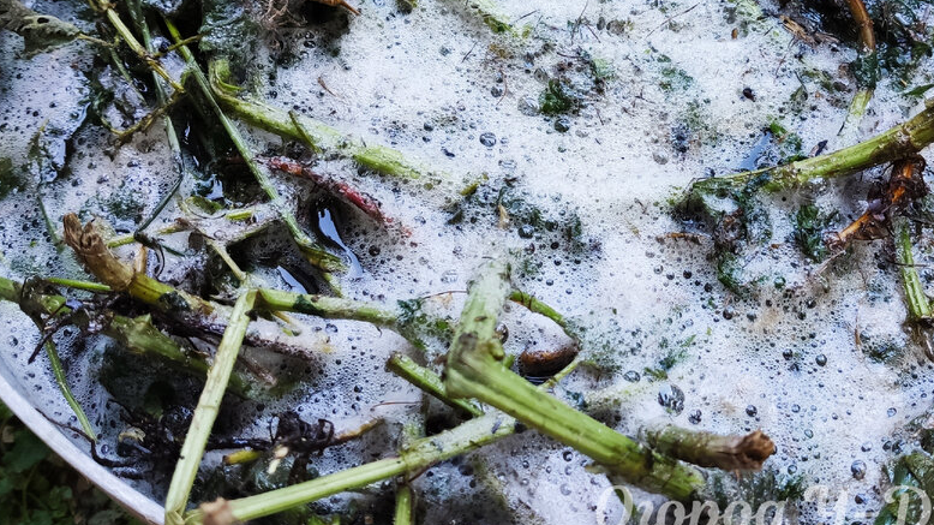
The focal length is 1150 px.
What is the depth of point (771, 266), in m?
0.497
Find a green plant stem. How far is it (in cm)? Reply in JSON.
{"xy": [364, 473], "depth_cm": 41.1}
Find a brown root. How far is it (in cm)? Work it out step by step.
Position in the image: (884, 203)
Edge pixels: (833, 252), (924, 160)
Span in the image = sqrt((924 - 833)^2 + (252 - 160)^2) = 129 px
Real span: about 5.6 cm
Depth = focal length * real span / span in the image = 1150 * 5.6 / 129 = 49.9 cm
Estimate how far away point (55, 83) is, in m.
0.513
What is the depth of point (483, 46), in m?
0.540
